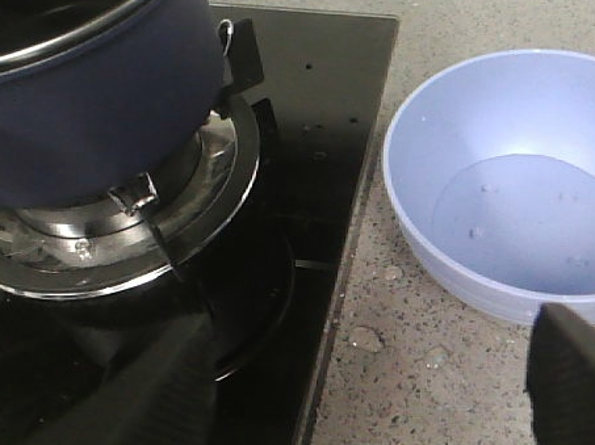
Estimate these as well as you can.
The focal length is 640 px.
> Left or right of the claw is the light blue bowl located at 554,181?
Right
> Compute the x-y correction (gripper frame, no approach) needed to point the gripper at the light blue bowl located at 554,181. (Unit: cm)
Right by 10.4 centimeters and down by 5.7 centimeters
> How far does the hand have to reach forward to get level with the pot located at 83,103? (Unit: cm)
Roughly 15.6 centimeters
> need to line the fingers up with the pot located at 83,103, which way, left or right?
Left
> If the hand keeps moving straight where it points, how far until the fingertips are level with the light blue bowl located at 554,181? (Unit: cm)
Roughly 23.9 centimeters
